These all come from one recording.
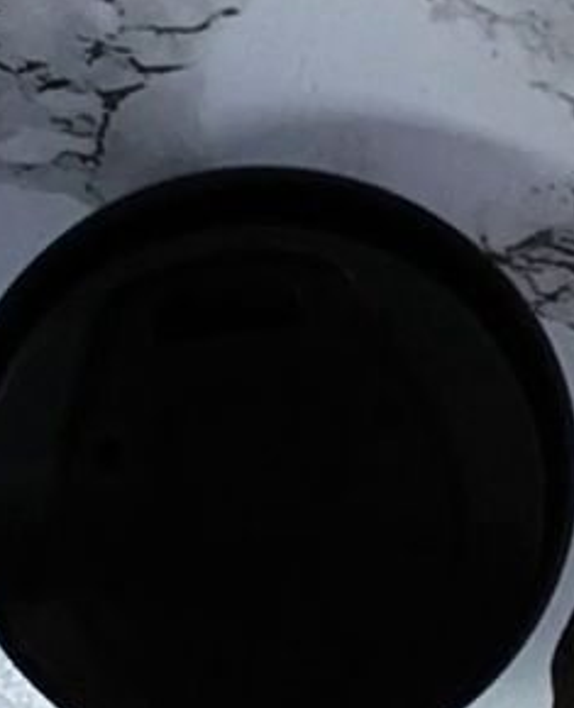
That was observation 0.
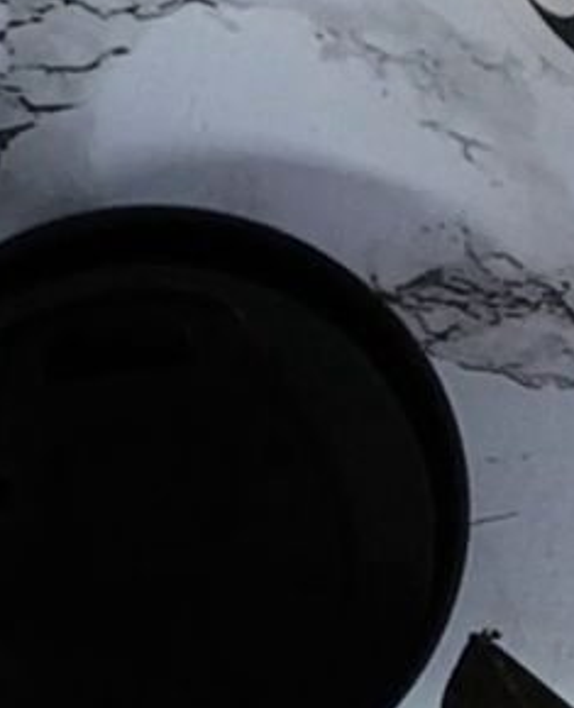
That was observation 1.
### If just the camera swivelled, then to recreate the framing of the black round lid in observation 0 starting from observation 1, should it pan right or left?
left

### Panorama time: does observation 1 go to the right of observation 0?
yes

